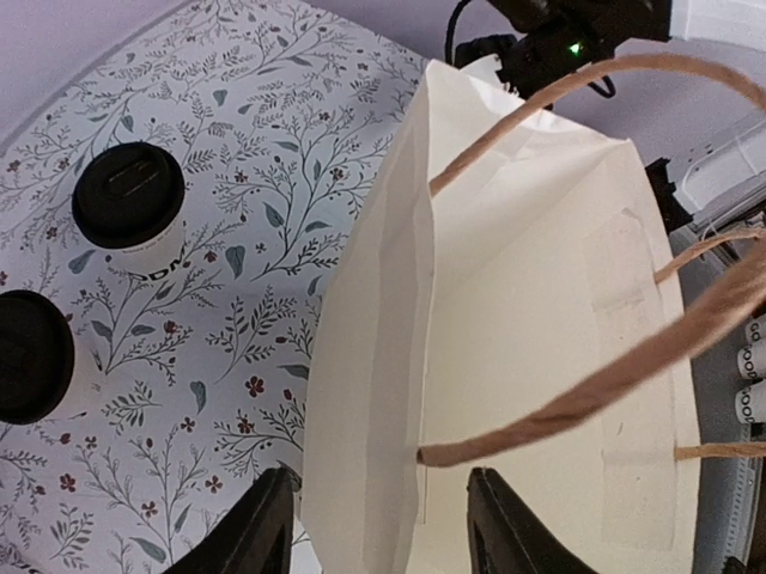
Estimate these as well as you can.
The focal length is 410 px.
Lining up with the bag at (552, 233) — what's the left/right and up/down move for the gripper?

right: 9.7cm / up: 1.8cm

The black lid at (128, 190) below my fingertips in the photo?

no

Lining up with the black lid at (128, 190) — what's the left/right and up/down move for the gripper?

left: 17.5cm / up: 4.0cm

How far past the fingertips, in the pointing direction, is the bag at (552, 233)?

~14.6cm

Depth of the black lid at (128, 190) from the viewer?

~24.2cm

